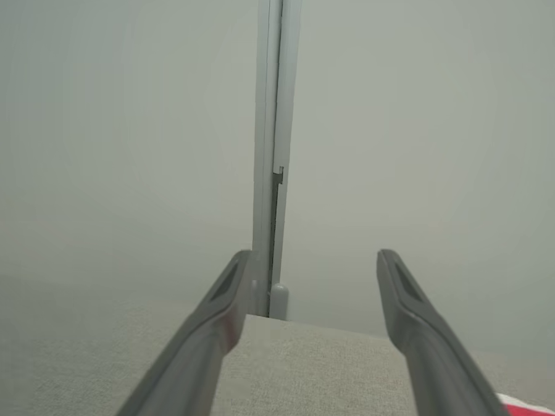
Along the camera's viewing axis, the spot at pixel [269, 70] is 57.5cm out.
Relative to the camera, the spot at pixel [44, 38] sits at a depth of 66.3cm.
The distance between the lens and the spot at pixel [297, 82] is 56.7cm.
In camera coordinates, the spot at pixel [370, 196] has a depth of 58.4cm.
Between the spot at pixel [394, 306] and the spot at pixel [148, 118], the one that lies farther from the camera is the spot at pixel [148, 118].
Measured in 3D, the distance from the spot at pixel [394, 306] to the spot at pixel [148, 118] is 67.6cm.
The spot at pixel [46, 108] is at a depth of 70.5cm.
